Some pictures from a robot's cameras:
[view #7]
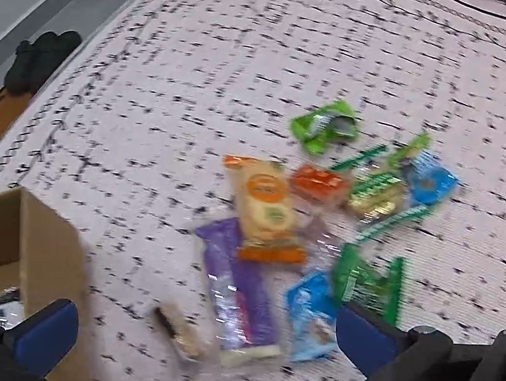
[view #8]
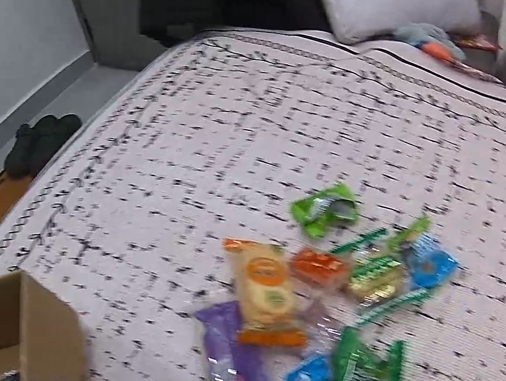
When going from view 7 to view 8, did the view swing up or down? Up.
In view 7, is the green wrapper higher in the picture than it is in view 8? Yes.
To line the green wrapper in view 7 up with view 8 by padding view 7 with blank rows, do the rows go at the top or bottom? Top.
